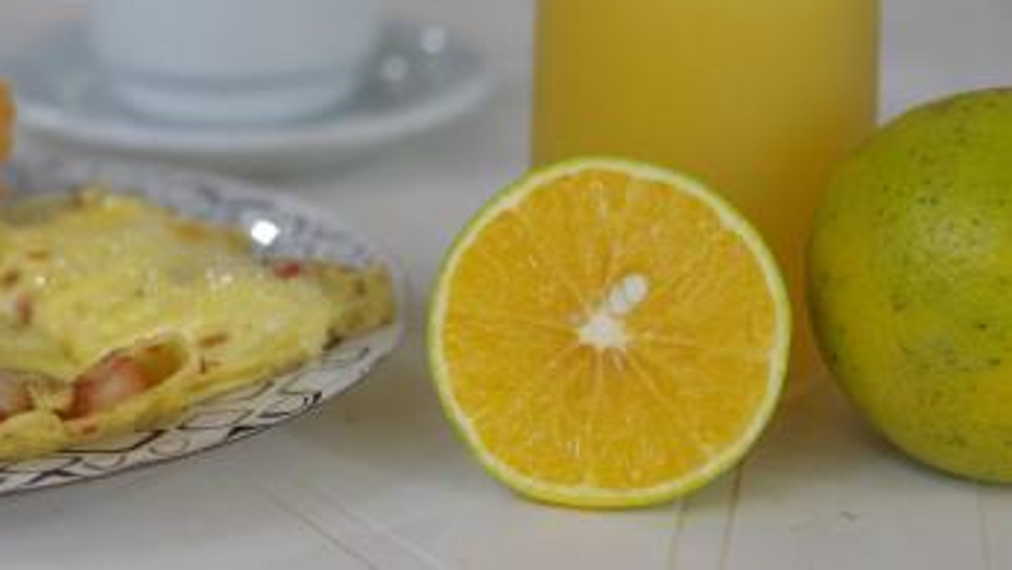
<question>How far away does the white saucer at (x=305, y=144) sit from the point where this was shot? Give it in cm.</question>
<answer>Close to 80.7 cm.</answer>
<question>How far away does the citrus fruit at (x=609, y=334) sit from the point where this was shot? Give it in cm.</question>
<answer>Close to 62.7 cm.</answer>
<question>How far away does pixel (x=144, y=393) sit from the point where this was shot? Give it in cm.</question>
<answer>Close to 60.9 cm.</answer>
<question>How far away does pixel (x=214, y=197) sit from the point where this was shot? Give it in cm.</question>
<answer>Close to 73.2 cm.</answer>
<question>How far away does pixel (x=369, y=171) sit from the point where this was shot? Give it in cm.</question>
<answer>Close to 83.2 cm.</answer>
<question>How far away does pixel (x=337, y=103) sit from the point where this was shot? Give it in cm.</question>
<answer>Close to 87.8 cm.</answer>
